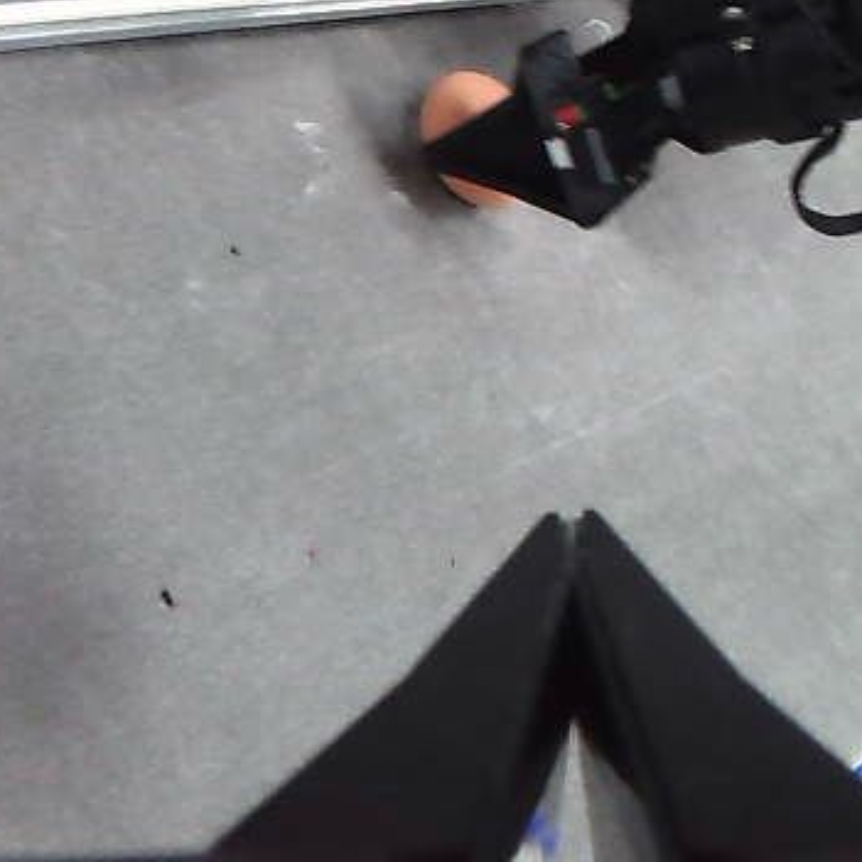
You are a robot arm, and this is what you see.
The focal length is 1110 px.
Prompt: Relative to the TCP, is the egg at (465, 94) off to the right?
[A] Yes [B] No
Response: [B]

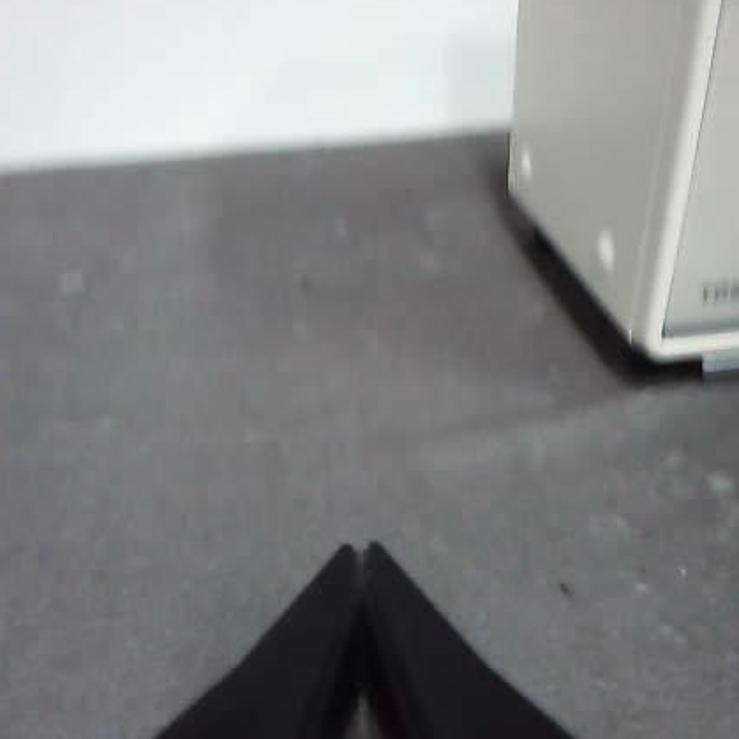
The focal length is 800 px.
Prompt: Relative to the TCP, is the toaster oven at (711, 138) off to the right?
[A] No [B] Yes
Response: [B]

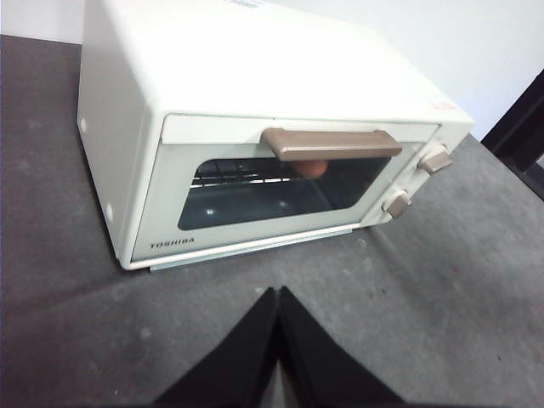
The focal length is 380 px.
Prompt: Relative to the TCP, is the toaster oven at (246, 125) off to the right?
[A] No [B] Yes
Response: [A]

